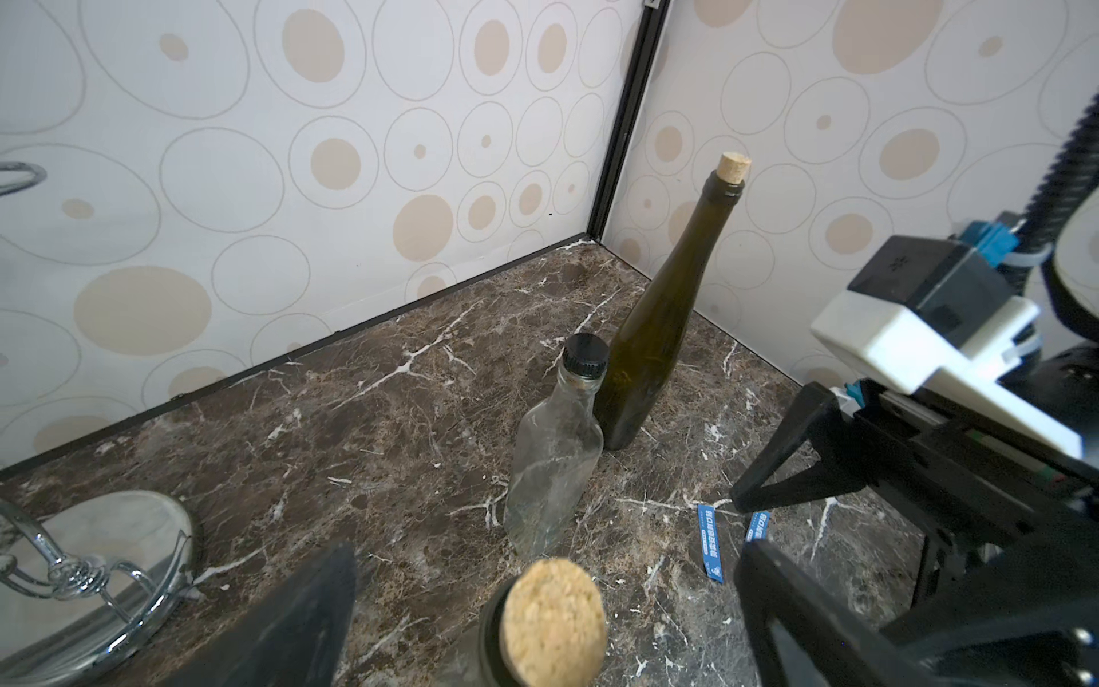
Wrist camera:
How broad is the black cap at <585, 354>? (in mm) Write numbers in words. twenty-seven millimetres
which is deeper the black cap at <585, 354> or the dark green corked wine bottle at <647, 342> the dark green corked wine bottle
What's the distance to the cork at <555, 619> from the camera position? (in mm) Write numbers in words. eighty millimetres
